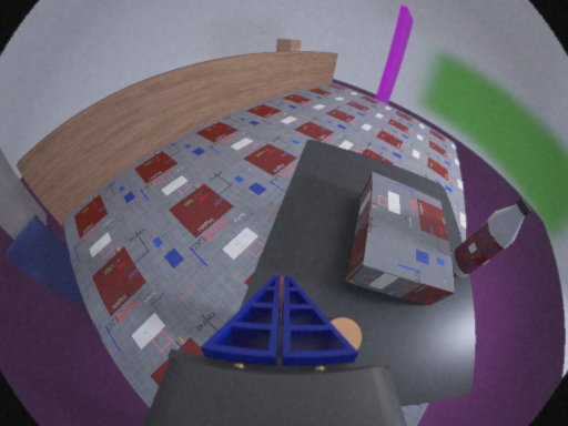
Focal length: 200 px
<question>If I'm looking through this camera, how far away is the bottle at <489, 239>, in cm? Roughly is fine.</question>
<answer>19 cm.</answer>
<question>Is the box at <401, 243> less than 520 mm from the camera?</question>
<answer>Yes.</answer>
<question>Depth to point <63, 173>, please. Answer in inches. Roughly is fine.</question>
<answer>9 in.</answer>
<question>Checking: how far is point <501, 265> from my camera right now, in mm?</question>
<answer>1120 mm.</answer>
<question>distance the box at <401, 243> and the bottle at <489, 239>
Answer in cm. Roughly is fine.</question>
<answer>17 cm.</answer>
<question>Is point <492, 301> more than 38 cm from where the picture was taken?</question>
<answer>Yes.</answer>
